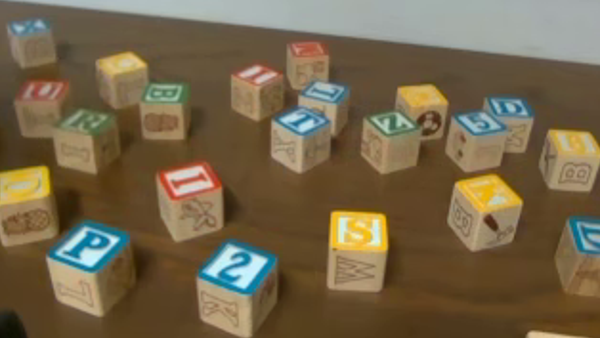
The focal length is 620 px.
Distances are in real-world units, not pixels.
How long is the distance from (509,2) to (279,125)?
0.954 ft

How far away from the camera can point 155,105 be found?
43.2 centimetres

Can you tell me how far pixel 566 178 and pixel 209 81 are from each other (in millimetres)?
292

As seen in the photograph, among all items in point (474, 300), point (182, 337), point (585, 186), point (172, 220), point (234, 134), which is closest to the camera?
point (182, 337)

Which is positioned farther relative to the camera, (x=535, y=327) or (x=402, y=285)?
(x=402, y=285)

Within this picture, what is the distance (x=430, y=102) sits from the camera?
439 mm

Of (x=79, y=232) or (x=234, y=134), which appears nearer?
(x=79, y=232)

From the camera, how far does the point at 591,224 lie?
33.3 centimetres

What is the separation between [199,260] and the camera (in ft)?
1.14

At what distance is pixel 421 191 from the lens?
1.325 feet

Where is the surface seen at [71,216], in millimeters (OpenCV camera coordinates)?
(-134, 28, 377)

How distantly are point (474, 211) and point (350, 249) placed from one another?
0.08 meters

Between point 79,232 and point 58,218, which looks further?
point 58,218

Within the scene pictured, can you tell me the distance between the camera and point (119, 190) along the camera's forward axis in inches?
15.70

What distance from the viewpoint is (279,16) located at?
0.62 metres

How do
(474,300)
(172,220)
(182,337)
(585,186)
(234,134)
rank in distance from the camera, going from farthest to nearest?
(234,134) → (585,186) → (172,220) → (474,300) → (182,337)

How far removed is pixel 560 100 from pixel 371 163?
0.675 feet

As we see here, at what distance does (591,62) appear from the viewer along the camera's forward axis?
58.3cm

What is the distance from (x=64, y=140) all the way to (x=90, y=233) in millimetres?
107

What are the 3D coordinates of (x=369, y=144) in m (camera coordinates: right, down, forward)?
(0.048, -0.017, 0.422)

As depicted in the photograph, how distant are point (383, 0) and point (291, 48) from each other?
135 mm

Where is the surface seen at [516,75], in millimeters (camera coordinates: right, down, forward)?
(200, -86, 555)

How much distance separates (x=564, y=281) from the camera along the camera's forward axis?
1.099 feet
